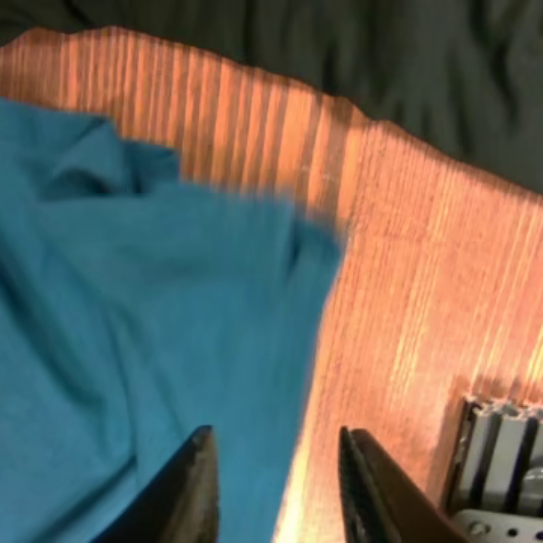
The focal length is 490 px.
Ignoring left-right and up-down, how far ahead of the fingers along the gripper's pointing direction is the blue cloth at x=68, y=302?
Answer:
About 15.8 centimetres.
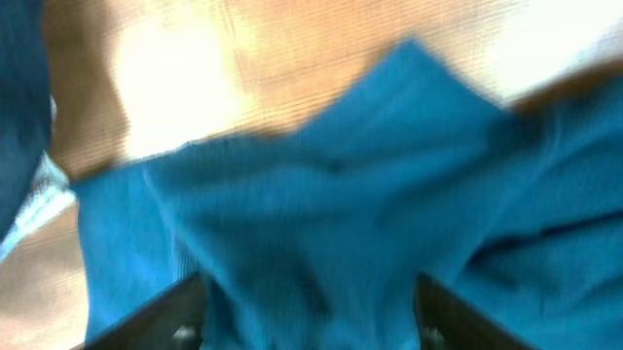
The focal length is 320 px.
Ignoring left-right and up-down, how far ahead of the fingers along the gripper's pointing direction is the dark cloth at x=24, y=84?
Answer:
About 6.8 centimetres.
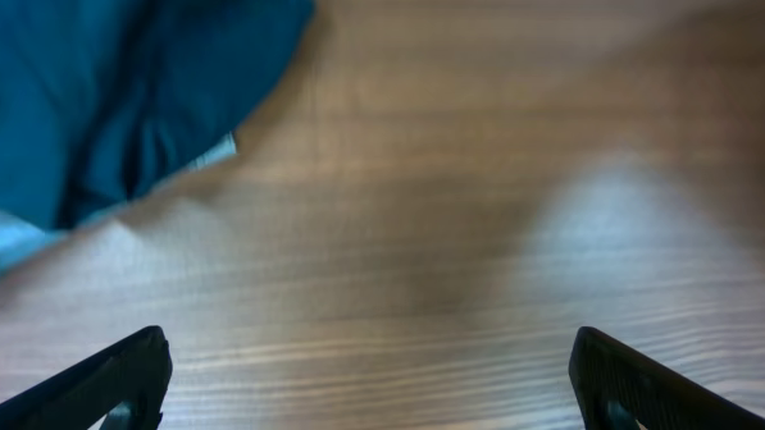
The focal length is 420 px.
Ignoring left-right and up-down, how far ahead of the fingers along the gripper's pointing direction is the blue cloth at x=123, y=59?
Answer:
About 17.9 centimetres.
